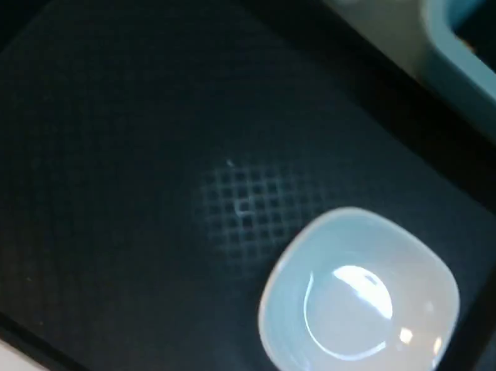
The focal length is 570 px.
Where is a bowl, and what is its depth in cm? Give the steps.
Pixel: (361, 301)
Edges: (276, 264), (439, 361)
Apparent size = sqrt((439 - 276)**2 + (361 - 264)**2) = 190 px
True size ~ 13.1 cm
Distance from the camera = focal length * true size / apparent size = 570 * 13.1 / 190 = 39.3 cm
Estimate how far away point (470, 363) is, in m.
0.40
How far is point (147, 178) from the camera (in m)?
0.38
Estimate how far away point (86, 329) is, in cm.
36.0
